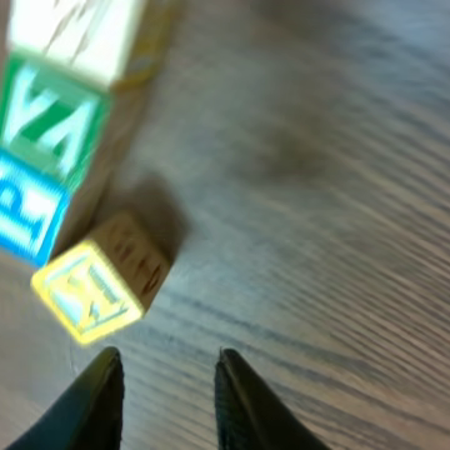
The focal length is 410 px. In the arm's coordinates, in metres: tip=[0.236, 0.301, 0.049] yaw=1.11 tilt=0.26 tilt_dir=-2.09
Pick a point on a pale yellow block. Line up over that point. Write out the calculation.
Pale yellow block: at (99, 283)
Spot straight below the gripper: (208, 259)
Gap right in the image ≈ -0.028 m
Gap up in the image ≈ 0.003 m
Image right, in the arm's axes = (cos(yaw), sin(yaw)) = (cos(1.11), sin(1.11)) = (0.445, 0.896)
Image up, in the arm's axes = (-sin(yaw), cos(yaw)) = (-0.896, 0.445)
Move = gap right * image right + gap up * image up = -0.028 * (0.445, 0.896) + 0.003 * (-0.896, 0.445) = (-0.015, -0.024) m
New position = tip + move = (0.236, 0.301) + (-0.015, -0.024) = (0.221, 0.277) m
Distance to move = sqrt((-0.015)^2 + (-0.024)^2) = 0.028 m
Lined up before the move (within 0.02 m)? 0.028 >= 0.02, so no
